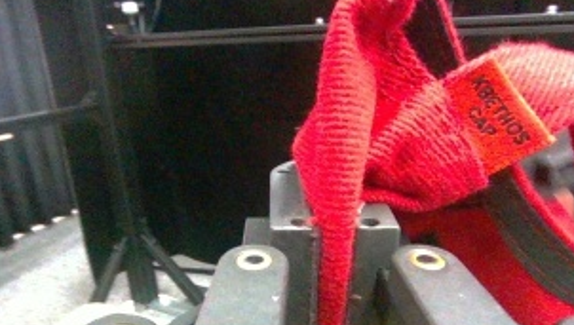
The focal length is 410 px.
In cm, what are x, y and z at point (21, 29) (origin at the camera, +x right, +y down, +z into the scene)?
(-131.6, -66.0, 202.5)

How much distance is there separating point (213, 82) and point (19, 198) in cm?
145.4

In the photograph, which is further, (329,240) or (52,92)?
(52,92)

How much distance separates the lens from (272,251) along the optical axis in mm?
76

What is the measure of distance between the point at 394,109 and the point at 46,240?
8.059 ft

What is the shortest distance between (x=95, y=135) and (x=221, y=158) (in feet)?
1.386

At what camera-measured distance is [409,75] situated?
0.298 feet

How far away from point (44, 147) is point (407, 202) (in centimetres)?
249.2

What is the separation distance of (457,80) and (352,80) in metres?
0.024

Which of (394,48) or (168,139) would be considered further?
(168,139)

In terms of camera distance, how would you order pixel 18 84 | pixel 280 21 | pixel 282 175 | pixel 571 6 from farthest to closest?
pixel 18 84
pixel 280 21
pixel 571 6
pixel 282 175

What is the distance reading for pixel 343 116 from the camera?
8.0cm

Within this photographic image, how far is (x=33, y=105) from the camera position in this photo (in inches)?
82.21

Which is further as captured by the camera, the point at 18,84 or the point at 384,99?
the point at 18,84

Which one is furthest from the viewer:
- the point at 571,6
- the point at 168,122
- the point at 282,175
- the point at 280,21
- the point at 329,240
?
the point at 168,122

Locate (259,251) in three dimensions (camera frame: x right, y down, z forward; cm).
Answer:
(-0.5, 1.7, 7.6)

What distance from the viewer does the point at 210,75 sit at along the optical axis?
130.8cm

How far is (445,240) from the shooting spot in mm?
115

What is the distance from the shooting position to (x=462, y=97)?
0.288ft

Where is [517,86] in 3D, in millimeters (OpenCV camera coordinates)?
(48, -16, 88)

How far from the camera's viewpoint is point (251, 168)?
1.350m

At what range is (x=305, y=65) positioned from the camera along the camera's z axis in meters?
1.171

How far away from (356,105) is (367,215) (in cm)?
2.4
